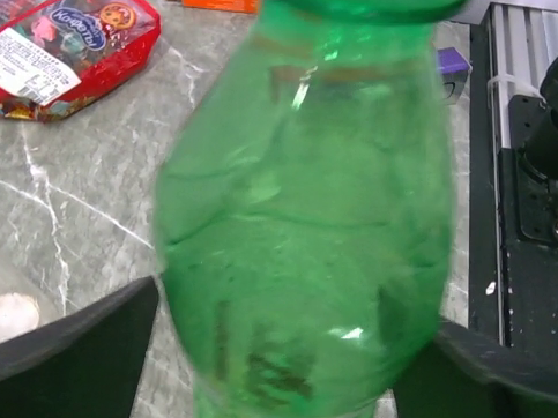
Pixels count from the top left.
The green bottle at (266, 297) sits 7.3 cm from the gripper's fingertips.
